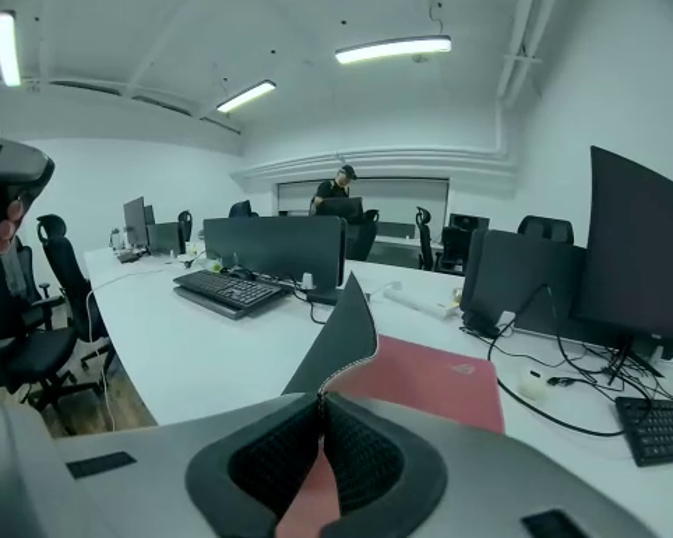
**Question:** farther from camera: the spot at pixel <419, 398> or the spot at pixel <165, 201>?
**Answer:** the spot at pixel <165, 201>

**Question:** What's the camera depth reading for the red mat in m?
**Answer:** 0.317 m

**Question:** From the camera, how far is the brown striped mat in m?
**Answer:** can't see any brown striped mat

